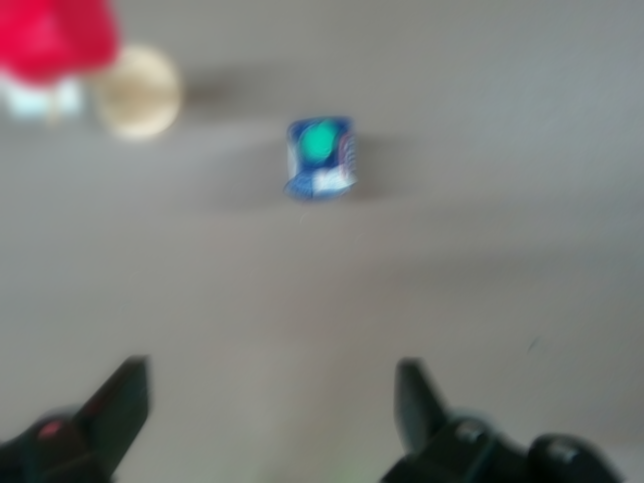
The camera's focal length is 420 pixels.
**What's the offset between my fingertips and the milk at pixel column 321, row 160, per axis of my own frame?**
right: 31 millimeters, up: 104 millimeters, forward: 252 millimeters

